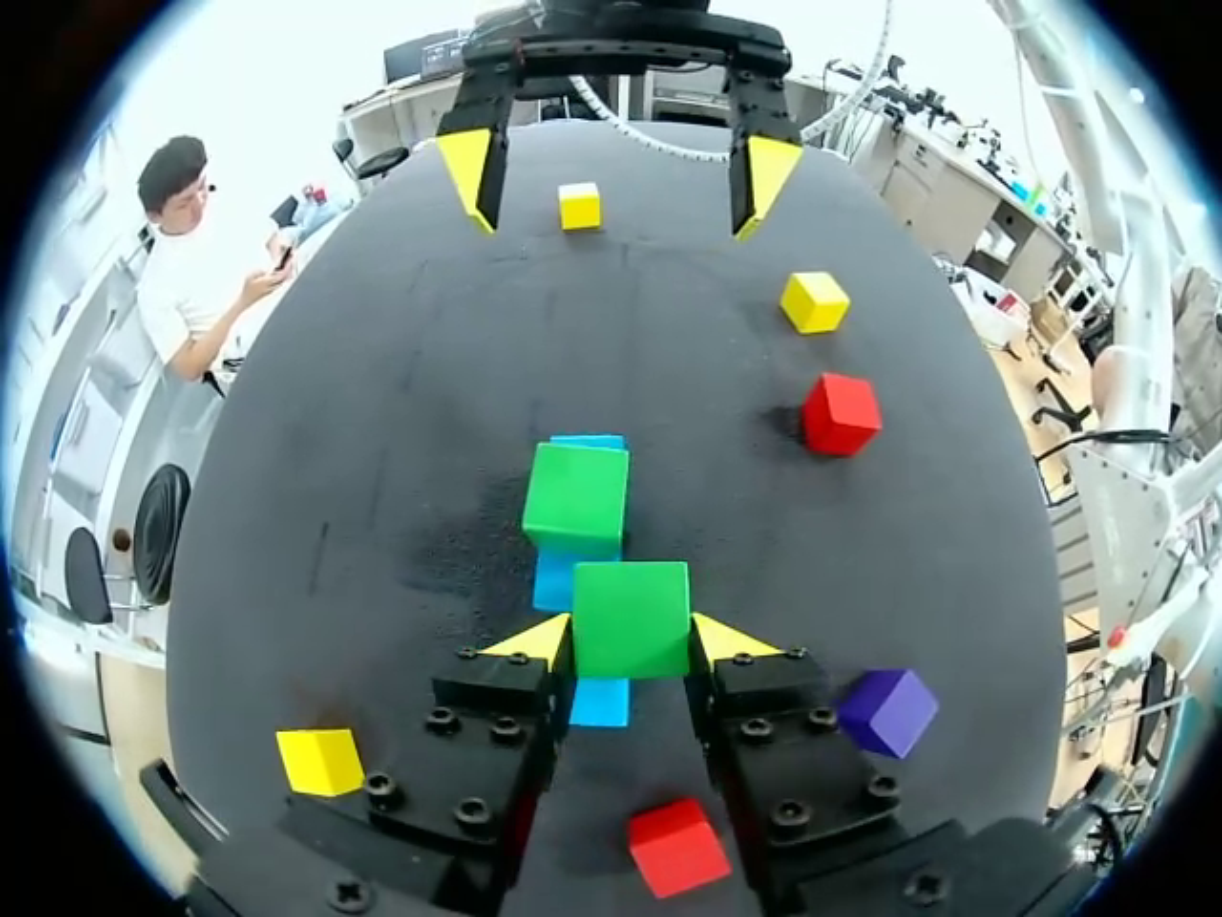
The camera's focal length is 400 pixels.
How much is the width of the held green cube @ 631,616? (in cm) 3.2
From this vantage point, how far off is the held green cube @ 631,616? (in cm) 10.0
